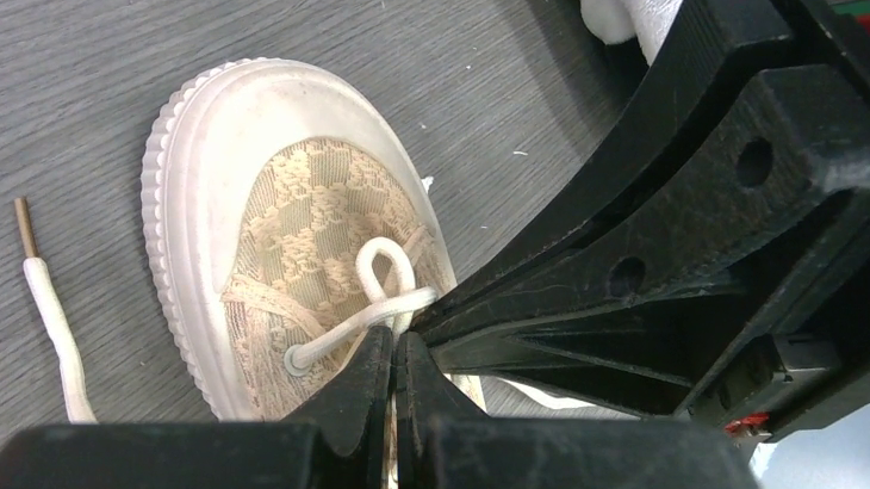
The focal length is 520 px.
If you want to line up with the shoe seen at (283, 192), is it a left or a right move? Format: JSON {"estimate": "left"}
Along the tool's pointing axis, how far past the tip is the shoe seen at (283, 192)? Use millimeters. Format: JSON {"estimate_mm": 32}
